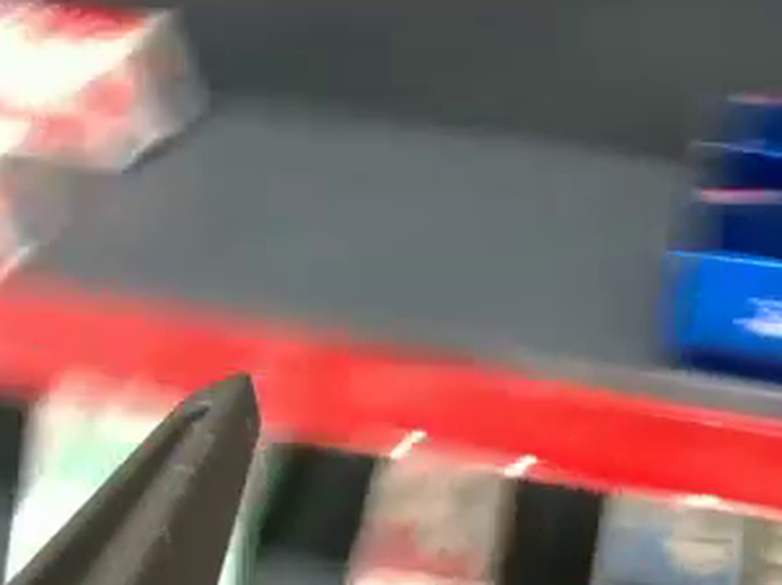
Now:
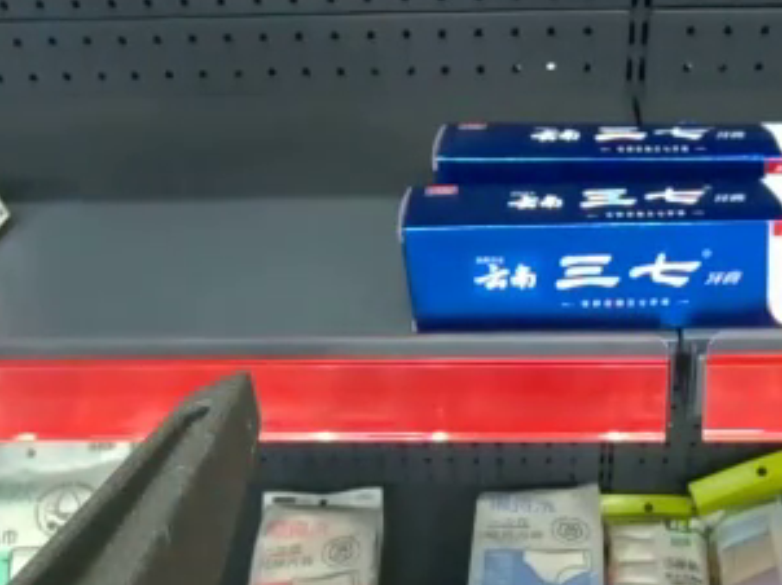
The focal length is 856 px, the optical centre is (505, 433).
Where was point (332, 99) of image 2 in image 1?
[550, 8]
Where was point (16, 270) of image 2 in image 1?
[196, 189]
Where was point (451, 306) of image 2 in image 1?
[721, 343]
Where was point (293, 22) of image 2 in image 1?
out of view
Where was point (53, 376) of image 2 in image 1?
[221, 347]
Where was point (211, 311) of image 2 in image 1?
[407, 292]
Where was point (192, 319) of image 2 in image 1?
[386, 301]
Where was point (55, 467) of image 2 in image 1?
hidden
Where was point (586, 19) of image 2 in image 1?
out of view
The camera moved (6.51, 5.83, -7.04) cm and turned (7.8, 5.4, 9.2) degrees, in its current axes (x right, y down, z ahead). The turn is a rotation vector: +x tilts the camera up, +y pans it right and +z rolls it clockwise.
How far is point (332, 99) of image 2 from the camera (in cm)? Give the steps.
Same point in image 1: (550, 8)
Lens distortion: small
With the camera's turn undone = (550, 8) rotated by (-7.8, -5.4, -9.2) degrees = (413, 148)
Disparity in x = 413 - 332 = 81 px
Pixels from centre = 413 - 505 = -92 px
Depth = (focal length * move right - pixels from centre * move ahead) / disparity = (856 * 6.51 - (-92) * (-7.04)) / 81 = (5572.56 - 647.68) / 81 = 4924.88 / 81 = 60.8 cm
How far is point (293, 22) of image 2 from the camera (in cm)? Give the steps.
Same point in image 1: out of view, so can't triangulate
Depth ~ 58.3 cm
